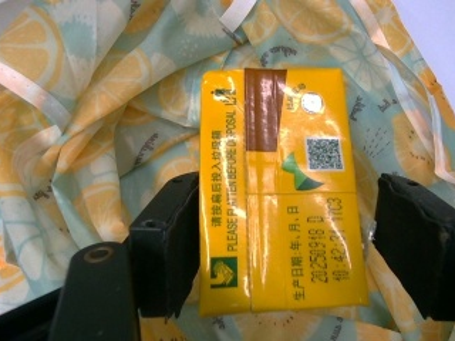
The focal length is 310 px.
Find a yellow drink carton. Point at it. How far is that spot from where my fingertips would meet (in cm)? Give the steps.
Where the fingertips would meet: pixel (284, 188), depth ≈ 11.2 cm
Yellow drink carton: pixel (279, 192), depth ≈ 8.4 cm
Forward = object depth − fingertip depth = 8.4 − 11.2 = -2.8 cm
Right of the fingertips ≈ -0.4 cm
Down from the fingertips ≈ -0.1 cm
Straight-line distance = √(forward² + right² + down²) = √((-2.8)² + (-0.4)² + (-0.1)²) = 2.8 cm
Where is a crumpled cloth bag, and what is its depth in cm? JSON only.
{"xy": [78, 142], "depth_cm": 13.5}
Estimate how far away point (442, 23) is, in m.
0.235
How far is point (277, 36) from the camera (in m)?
0.169
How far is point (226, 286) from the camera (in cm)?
7.8
